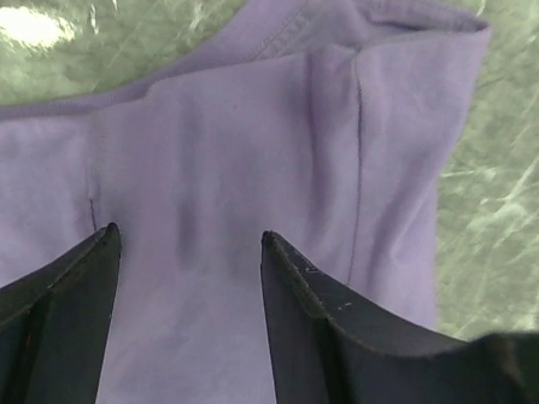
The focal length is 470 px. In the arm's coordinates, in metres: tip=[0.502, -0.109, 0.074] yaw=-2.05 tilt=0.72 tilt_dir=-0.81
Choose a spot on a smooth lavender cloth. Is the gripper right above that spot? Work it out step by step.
Smooth lavender cloth: pixel (310, 123)
Where the gripper would land: (164, 206)
Gap right in the picture ≈ 0.063 m
Gap up in the picture ≈ 0.032 m
Picture right, in the arm's axes = (cos(yaw), sin(yaw)) = (cos(-2.05), sin(-2.05)) = (-0.461, -0.887)
Picture up, in the arm's axes = (-sin(yaw), cos(yaw)) = (0.887, -0.461)
Move = gap right × picture right + gap up × picture up = 0.063 × (-0.461, -0.887) + 0.032 × (0.887, -0.461) = (-0.001, -0.071) m
New position = tip + move = (0.502, -0.109) + (-0.001, -0.071) = (0.501, -0.180) m
Length of the move = √((-0.001)² + (-0.071)²) = 0.071 m
Lined up (within 0.02 m)? 0.071 ≥ 0.02, so no
